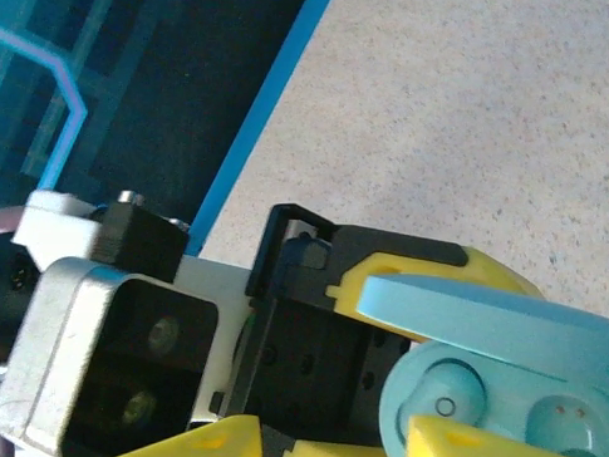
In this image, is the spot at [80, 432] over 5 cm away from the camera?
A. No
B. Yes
B
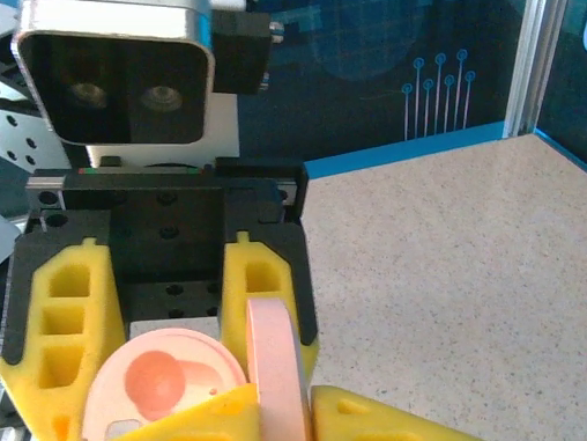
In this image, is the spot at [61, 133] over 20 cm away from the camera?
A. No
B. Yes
A
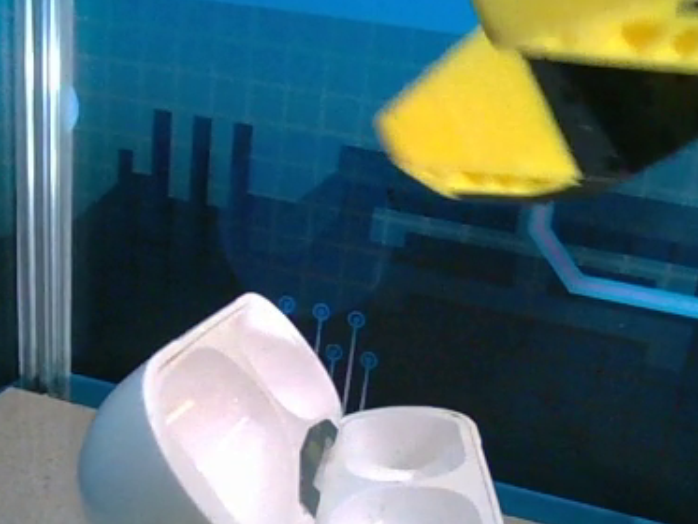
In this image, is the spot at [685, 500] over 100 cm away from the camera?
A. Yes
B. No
B
